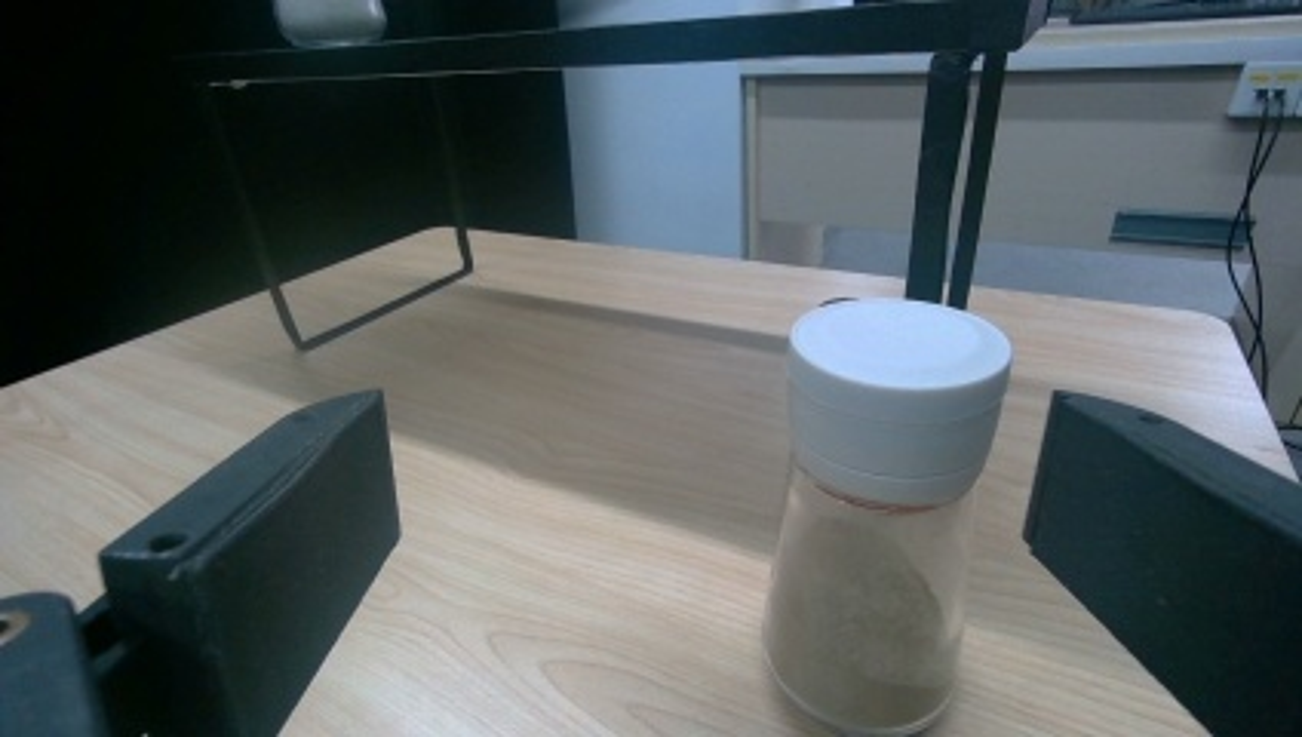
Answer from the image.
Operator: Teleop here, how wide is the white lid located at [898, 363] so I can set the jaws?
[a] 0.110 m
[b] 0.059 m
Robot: b
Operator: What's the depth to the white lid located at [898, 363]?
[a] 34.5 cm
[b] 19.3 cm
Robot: b
